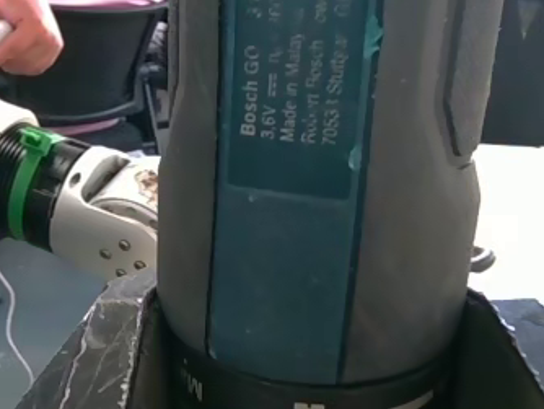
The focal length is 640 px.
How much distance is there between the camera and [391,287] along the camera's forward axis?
0.067 metres

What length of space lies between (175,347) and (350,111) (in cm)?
3.7

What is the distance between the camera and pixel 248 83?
6.4 cm

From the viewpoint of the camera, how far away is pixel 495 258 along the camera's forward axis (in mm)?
458

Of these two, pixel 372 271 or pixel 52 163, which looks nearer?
pixel 372 271

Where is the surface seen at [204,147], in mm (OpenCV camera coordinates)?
(-7, -6, 67)

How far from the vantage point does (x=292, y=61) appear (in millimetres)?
62

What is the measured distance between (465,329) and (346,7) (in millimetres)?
42

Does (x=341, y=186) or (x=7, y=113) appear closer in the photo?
(x=341, y=186)

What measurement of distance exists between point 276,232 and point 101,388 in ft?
0.077

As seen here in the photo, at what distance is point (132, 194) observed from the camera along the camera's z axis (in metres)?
0.272

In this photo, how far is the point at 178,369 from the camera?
3.07 inches

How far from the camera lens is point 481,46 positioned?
6.5cm

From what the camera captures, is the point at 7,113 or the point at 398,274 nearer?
the point at 398,274

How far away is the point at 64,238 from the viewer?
27.8 centimetres

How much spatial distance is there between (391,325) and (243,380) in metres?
0.018

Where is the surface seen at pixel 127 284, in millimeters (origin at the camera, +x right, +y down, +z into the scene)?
(-19, 11, 85)

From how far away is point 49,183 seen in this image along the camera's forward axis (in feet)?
0.928

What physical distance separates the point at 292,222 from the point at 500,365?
1.11 inches

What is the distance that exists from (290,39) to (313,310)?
28mm

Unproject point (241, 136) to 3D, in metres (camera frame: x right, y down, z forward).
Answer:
(-0.003, -0.007, 0.065)
